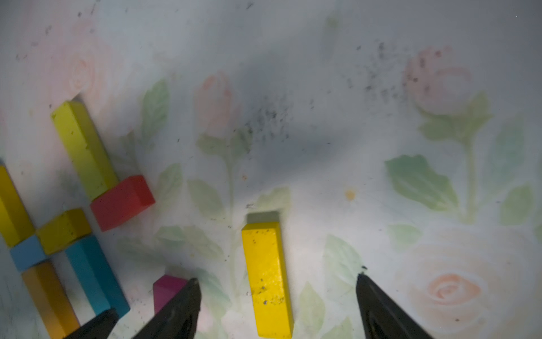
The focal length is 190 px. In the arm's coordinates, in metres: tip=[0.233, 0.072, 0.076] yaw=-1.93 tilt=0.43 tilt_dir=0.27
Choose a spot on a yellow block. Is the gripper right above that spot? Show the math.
Yellow block: at (262, 241)
Where the gripper would land: (293, 228)
Gap right in the picture ≈ -0.022 m
Gap up in the picture ≈ -0.006 m
Picture right, in the arm's axes = (cos(yaw), sin(yaw)) = (cos(-1.93), sin(-1.93)) = (-0.352, -0.936)
Picture up, in the arm's axes = (-sin(yaw), cos(yaw)) = (0.936, -0.352)
Move = gap right · picture right + gap up · picture up = -0.022 · (-0.352, -0.936) + (-0.006) · (0.936, -0.352) = (0.002, 0.023) m
Goal = tip + move = (0.233, 0.072) + (0.002, 0.023) = (0.235, 0.095) m
Length of the move = √(0.002² + 0.023²) = 0.023 m
Lined up (within 0.02 m)? 0.023 ≥ 0.02, so no
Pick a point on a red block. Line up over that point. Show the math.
Red block: at (128, 198)
Where the gripper would land: (293, 228)
Gap right in the picture ≈ -0.152 m
Gap up in the picture ≈ 0.018 m
Picture right, in the arm's axes = (cos(yaw), sin(yaw)) = (cos(-1.93), sin(-1.93)) = (-0.352, -0.936)
Picture up, in the arm's axes = (-sin(yaw), cos(yaw)) = (0.936, -0.352)
Move = gap right · picture right + gap up · picture up = -0.152 · (-0.352, -0.936) + 0.018 · (0.936, -0.352) = (0.070, 0.136) m
Goal = tip + move = (0.233, 0.072) + (0.070, 0.136) = (0.303, 0.208) m
Length of the move = √(0.070² + 0.136²) = 0.153 m
Already lined up (within 0.02 m)? 0.153 ≥ 0.02, so no
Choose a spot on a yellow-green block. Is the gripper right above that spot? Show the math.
Yellow-green block: at (68, 227)
Where the gripper would land: (293, 228)
Gap right in the picture ≈ -0.238 m
Gap up in the picture ≈ -0.018 m
Picture right, in the arm's axes = (cos(yaw), sin(yaw)) = (cos(-1.93), sin(-1.93)) = (-0.352, -0.936)
Picture up, in the arm's axes = (-sin(yaw), cos(yaw)) = (0.936, -0.352)
Move = gap right · picture right + gap up · picture up = -0.238 · (-0.352, -0.936) + (-0.018) · (0.936, -0.352) = (0.067, 0.229) m
Goal = tip + move = (0.233, 0.072) + (0.067, 0.229) = (0.300, 0.301) m
Length of the move = √(0.067² + 0.229²) = 0.239 m
Lined up (within 0.02 m)? 0.239 ≥ 0.02, so no
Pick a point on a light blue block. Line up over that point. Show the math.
Light blue block: at (87, 259)
Where the gripper would land: (293, 228)
Gap right in the picture ≈ -0.215 m
Gap up in the picture ≈ -0.048 m
Picture right, in the arm's axes = (cos(yaw), sin(yaw)) = (cos(-1.93), sin(-1.93)) = (-0.352, -0.936)
Picture up, in the arm's axes = (-sin(yaw), cos(yaw)) = (0.936, -0.352)
Move = gap right · picture right + gap up · picture up = -0.215 · (-0.352, -0.936) + (-0.048) · (0.936, -0.352) = (0.031, 0.218) m
Goal = tip + move = (0.233, 0.072) + (0.031, 0.218) = (0.264, 0.290) m
Length of the move = √(0.031² + 0.218²) = 0.220 m
Already lined up (within 0.02 m)? 0.220 ≥ 0.02, so no
